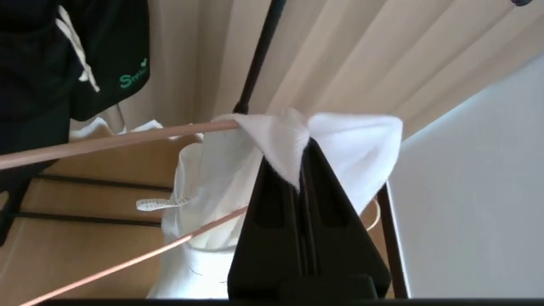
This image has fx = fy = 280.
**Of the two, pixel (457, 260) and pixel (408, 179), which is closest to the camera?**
It's pixel (457, 260).

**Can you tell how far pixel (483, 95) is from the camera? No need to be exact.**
Estimated at 114 centimetres.

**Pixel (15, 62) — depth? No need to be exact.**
It's 43 centimetres away.

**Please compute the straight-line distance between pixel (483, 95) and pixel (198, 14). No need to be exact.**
That's roughly 116 centimetres.

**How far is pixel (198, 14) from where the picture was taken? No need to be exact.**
I'd estimate 89 centimetres.

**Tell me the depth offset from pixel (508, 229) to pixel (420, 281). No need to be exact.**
Pixel (420, 281) is 32 centimetres farther back.

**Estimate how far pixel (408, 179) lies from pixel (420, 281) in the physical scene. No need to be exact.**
Estimated: 50 centimetres.

